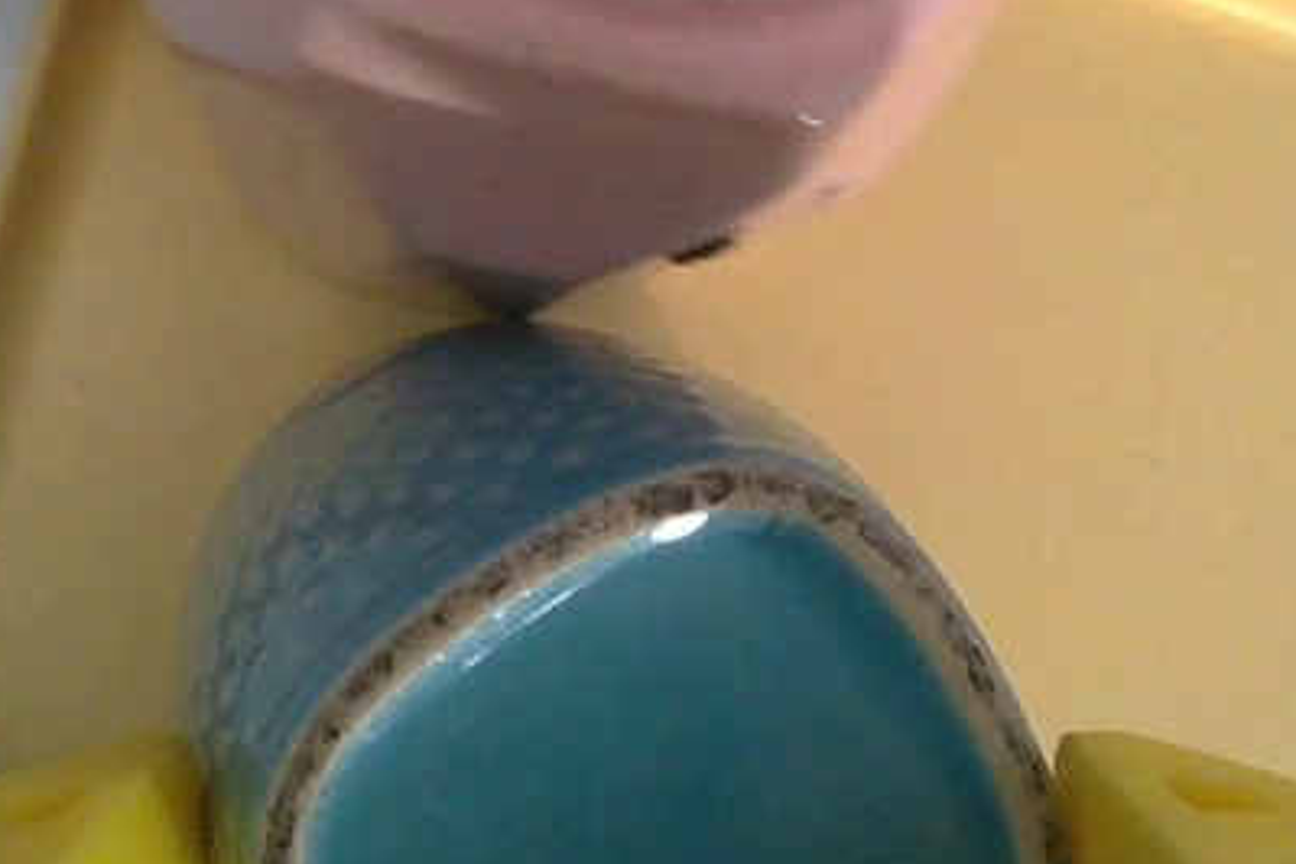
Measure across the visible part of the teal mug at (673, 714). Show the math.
True size ≈ 5.8 cm
Edge pixels: (196, 714), (1021, 714)
Apparent size = 1021 - 196 = 825 px
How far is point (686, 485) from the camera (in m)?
0.081
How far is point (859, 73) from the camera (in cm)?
8.1
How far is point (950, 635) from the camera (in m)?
0.085
